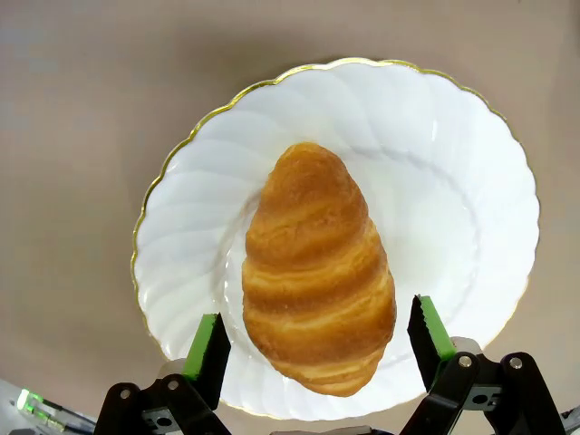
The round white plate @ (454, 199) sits 5.7 inches from the camera.
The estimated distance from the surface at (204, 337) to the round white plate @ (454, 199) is 5.0 inches.
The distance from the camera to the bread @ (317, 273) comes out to 4.6 inches.
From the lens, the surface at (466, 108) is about 4.8 inches away.
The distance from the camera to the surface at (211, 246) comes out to 5.7 inches.
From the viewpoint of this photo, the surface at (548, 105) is 5.3 inches away.
